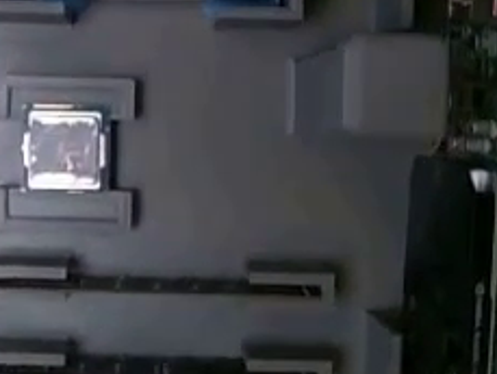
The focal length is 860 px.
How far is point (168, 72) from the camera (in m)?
0.369
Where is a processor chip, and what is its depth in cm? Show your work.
Position in the image: (66, 140)
Edges: (22, 148), (105, 148)
Apparent size = 105 - 22 = 83 px
Actual size ~ 3.4 cm
Depth = focal length * actual size / apparent size = 860 * 3.4 / 83 = 35.2 cm
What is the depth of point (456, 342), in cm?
30.8
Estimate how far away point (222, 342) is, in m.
0.369
